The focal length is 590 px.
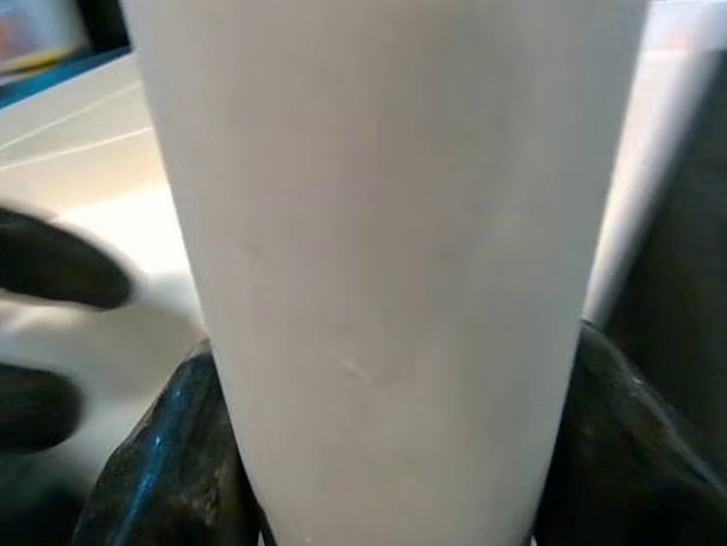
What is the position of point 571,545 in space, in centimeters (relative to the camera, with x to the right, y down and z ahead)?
(2.2, 2.9, 6.5)

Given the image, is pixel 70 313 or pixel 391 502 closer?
pixel 391 502

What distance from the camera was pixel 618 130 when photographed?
60mm

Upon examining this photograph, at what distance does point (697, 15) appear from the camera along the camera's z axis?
39.2 centimetres

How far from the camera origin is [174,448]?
0.196ft

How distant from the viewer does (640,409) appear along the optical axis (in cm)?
6.4

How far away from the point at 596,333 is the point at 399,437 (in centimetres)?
3.5

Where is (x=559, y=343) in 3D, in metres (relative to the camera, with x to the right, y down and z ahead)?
(0.019, 0.007, 0.058)

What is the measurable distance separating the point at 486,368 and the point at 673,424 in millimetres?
25

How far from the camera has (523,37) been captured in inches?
1.93

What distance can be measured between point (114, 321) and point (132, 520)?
0.528 ft

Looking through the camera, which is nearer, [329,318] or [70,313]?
[329,318]

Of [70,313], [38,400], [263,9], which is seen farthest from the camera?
[70,313]

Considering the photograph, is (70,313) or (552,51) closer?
(552,51)

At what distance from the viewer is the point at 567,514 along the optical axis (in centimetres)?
6.5

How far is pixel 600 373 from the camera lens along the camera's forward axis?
0.07 m

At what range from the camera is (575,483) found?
0.06 meters

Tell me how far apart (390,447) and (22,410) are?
111 millimetres

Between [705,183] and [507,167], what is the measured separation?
0.974ft

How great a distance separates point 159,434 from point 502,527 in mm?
37

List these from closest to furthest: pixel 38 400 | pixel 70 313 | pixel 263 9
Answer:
pixel 263 9 → pixel 38 400 → pixel 70 313

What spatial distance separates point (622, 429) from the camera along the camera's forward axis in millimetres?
62

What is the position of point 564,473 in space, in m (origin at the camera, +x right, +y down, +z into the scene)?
(0.022, 0.022, 0.065)
